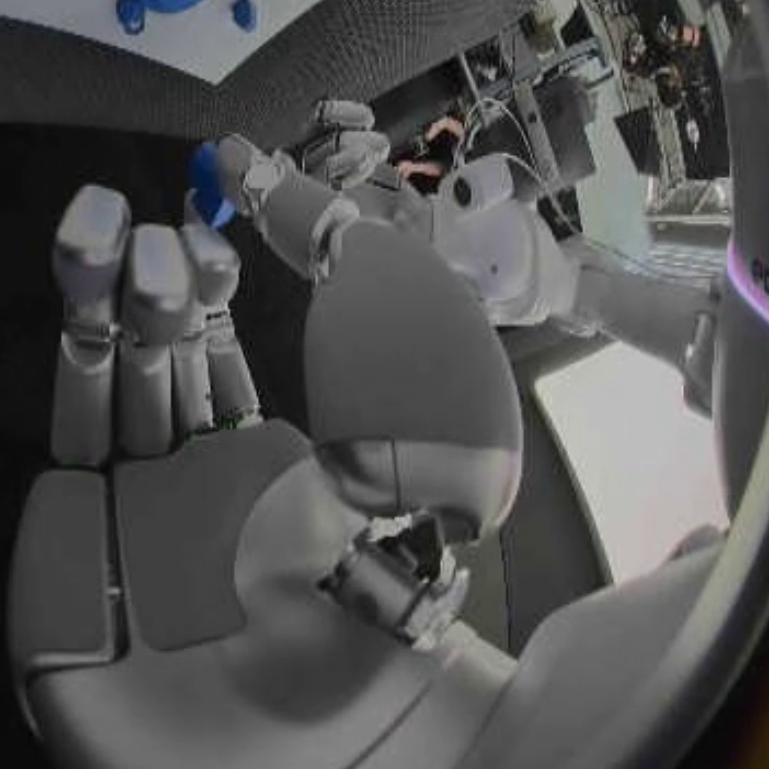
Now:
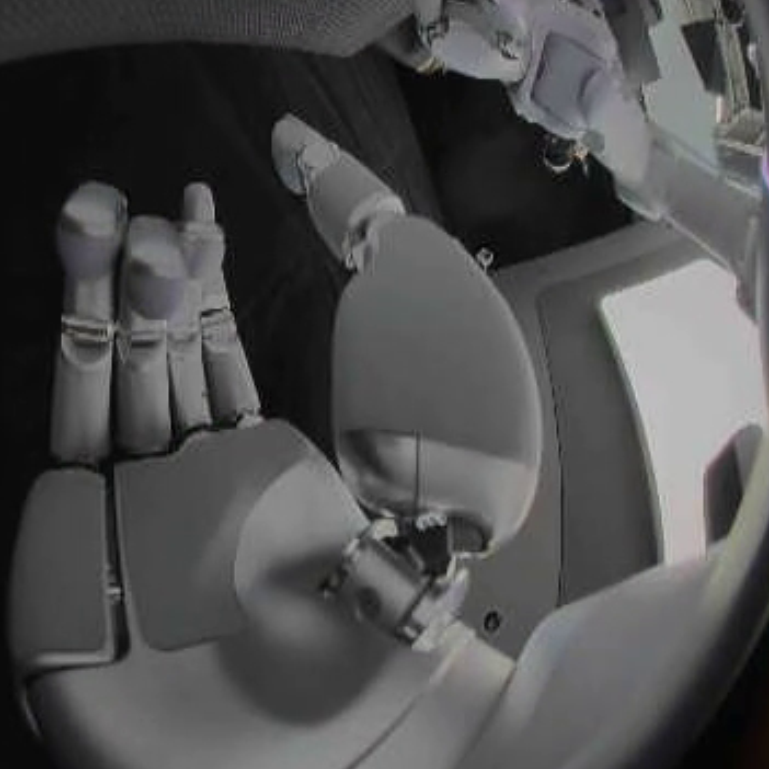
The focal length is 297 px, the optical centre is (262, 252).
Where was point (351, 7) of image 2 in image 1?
[276, 105]
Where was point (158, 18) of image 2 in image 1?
[40, 101]
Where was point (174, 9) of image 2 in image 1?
[56, 93]
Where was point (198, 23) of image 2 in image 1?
[89, 109]
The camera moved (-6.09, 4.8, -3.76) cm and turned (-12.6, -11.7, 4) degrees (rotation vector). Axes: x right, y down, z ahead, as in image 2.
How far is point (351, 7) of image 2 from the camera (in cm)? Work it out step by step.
In image 1: (276, 105)
Lens distortion: too large to triangulate
Depth by eye ~ 44.8 cm
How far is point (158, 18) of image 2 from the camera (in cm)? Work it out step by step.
In image 1: (40, 101)
Lens distortion: too large to triangulate
Depth by eye ~ 26.0 cm
